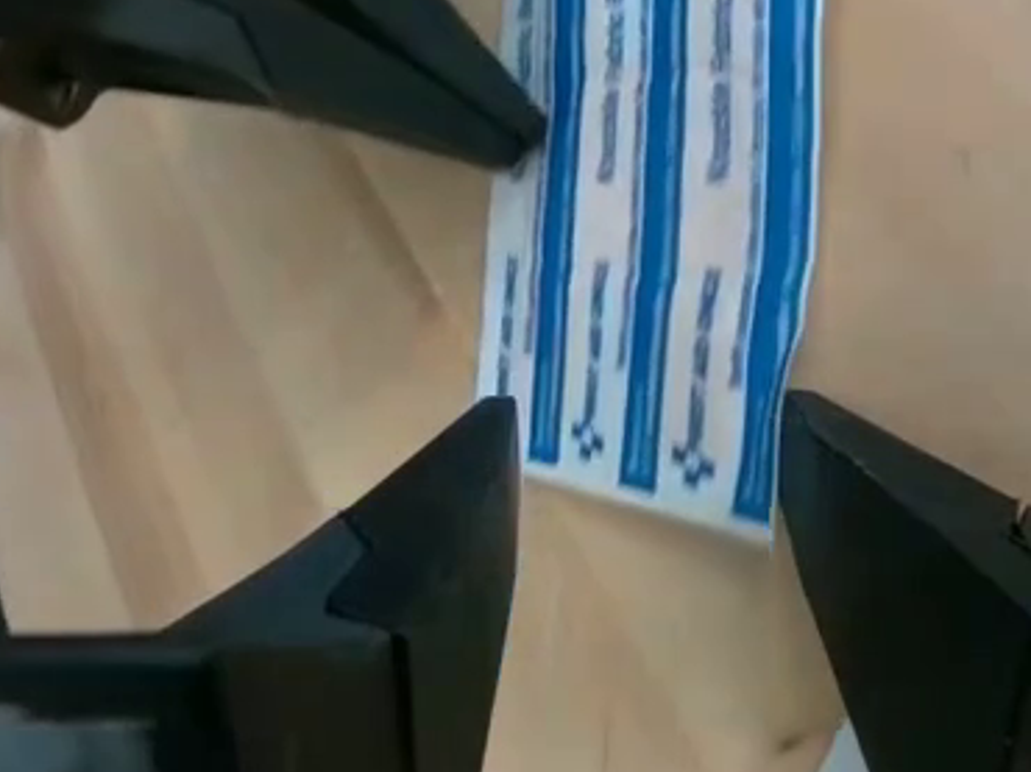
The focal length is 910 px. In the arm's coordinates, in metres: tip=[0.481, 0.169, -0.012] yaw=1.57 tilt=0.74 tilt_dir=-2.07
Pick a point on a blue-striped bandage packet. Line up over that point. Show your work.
Blue-striped bandage packet: pixel (650, 252)
Going straight down, the gripper lands at: (720, 438)
Error right in the picture ≈ -0.009 m
Error up in the picture ≈ 0.024 m
Picture right, in the arm's axes = (cos(yaw), sin(yaw)) = (cos(1.57), sin(1.57)) = (0.001, 1.000)
Picture up, in the arm's axes = (-sin(yaw), cos(yaw)) = (-1.000, 0.001)
Move = error right × picture right + error up × picture up = -0.009 × (0.001, 1.000) + 0.024 × (-1.000, 0.001) = (-0.024, -0.009) m
New position = tip + move = (0.481, 0.169) + (-0.024, -0.009) = (0.457, 0.160) m
Length of the move = √((-0.024)² + (-0.009)²) = 0.026 m
Lined up already (within 0.02 m)? 0.026 ≥ 0.02, so no
